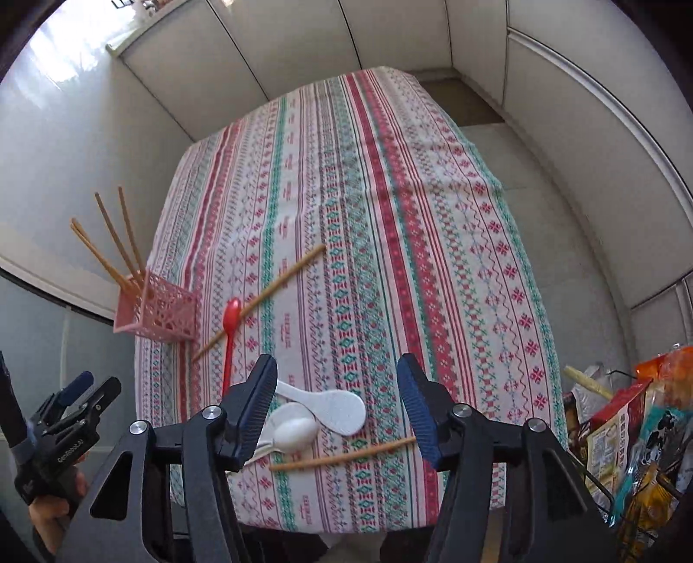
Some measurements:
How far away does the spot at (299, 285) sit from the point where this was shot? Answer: 12.4 inches
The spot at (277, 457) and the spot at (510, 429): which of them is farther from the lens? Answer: the spot at (277, 457)
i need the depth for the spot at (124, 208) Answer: 7.7 inches
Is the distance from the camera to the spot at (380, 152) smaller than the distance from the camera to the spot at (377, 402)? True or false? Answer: false
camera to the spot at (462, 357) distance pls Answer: 9.4 inches
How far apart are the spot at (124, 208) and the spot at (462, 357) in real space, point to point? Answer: 14.8 inches
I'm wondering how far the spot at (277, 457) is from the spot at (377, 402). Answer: 5.2 inches
